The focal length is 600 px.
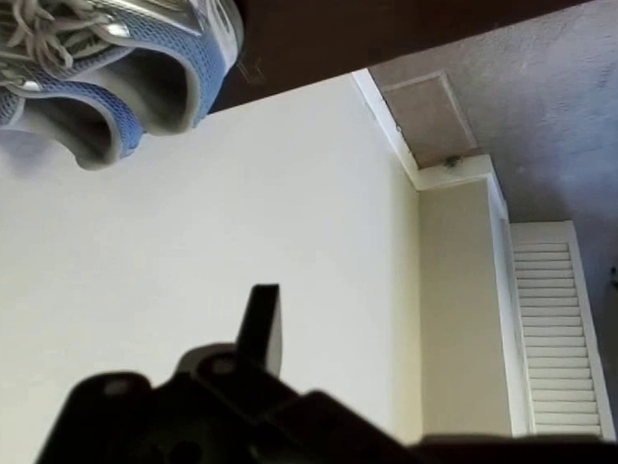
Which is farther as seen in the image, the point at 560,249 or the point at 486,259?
the point at 560,249

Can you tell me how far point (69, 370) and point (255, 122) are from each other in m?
0.523

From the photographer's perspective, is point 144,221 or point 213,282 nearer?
point 144,221

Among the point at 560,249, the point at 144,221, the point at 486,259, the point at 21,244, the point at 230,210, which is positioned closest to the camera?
the point at 21,244

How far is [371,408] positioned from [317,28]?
0.974 m

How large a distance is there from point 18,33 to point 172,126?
0.401ft

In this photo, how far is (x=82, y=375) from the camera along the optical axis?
23.05 inches

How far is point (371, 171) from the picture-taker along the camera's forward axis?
149.7 cm

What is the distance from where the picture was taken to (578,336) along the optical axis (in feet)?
6.354

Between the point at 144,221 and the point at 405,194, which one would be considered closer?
the point at 144,221

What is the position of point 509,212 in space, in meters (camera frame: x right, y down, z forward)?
(0.705, -0.068, 2.081)

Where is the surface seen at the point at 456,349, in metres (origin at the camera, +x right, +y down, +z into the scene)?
(0.411, 0.326, 1.650)

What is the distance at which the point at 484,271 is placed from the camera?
1708mm

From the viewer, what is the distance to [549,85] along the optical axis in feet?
5.101

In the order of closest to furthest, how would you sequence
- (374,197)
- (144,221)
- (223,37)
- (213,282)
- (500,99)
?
(223,37), (144,221), (213,282), (374,197), (500,99)

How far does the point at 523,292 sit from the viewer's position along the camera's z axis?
2.026 metres

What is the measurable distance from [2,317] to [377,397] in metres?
0.949

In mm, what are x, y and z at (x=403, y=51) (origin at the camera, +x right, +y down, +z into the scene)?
(79, -149, 493)

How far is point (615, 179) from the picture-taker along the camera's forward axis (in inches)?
73.96

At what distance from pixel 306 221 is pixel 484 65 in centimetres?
73.2

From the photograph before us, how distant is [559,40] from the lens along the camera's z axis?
1427mm

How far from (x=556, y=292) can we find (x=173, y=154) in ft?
5.403

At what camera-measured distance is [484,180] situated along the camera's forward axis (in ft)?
5.924
